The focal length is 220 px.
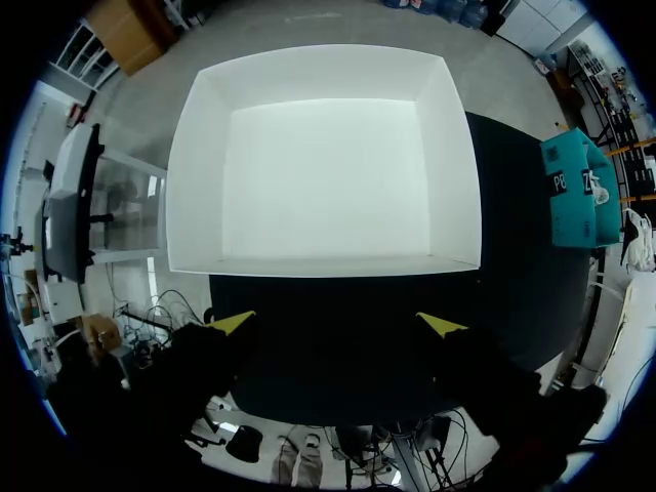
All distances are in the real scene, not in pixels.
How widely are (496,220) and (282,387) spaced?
55.5 centimetres

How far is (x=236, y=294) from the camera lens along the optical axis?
13.99 inches

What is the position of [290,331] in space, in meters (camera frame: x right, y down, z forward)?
(-0.074, 0.160, 0.356)

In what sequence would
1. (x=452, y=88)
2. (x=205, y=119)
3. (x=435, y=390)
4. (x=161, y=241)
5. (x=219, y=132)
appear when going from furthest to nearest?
1. (x=161, y=241)
2. (x=435, y=390)
3. (x=219, y=132)
4. (x=205, y=119)
5. (x=452, y=88)

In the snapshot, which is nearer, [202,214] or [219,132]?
[202,214]

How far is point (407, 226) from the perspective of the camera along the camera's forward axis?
0.348 meters

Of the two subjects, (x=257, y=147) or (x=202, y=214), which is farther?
(x=257, y=147)

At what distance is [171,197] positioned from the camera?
21.3 centimetres

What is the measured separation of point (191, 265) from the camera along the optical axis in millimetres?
250

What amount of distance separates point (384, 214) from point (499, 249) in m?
0.265

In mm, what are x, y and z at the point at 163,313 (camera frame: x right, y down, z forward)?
(-1230, 521, 1152)

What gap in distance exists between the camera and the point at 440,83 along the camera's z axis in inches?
9.16

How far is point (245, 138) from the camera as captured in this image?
0.347 meters

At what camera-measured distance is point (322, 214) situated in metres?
0.349

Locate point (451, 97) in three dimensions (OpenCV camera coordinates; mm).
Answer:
(165, -199, 216)

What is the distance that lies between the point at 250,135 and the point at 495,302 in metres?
0.596

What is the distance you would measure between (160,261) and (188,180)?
4.528 feet

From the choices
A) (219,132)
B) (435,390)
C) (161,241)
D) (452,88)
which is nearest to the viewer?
(452,88)

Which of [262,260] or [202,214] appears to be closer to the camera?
[202,214]

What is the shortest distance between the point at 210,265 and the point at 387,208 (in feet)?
0.951

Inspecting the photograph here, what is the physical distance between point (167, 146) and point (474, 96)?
236.4 centimetres

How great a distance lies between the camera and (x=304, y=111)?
345 mm

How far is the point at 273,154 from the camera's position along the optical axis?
34.7 centimetres
